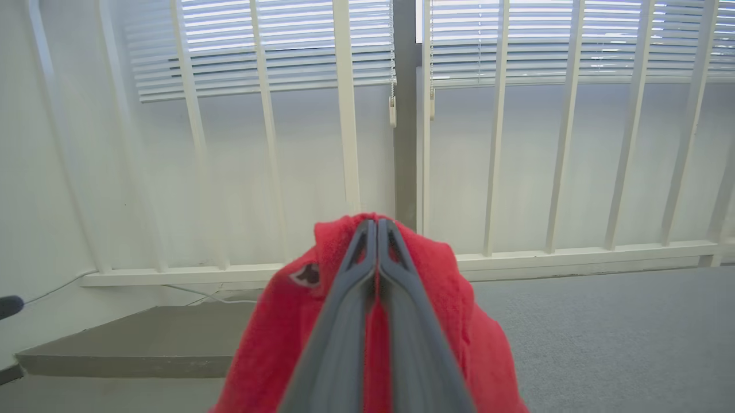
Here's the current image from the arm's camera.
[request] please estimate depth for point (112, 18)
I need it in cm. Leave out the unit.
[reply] 68.3
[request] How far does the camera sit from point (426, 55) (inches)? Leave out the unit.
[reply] 26.4
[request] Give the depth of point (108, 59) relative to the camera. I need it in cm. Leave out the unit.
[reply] 68.4
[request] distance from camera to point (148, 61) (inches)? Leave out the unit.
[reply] 30.4
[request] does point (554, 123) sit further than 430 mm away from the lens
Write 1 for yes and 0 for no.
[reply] 1
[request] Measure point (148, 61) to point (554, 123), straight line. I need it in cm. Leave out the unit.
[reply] 120.6
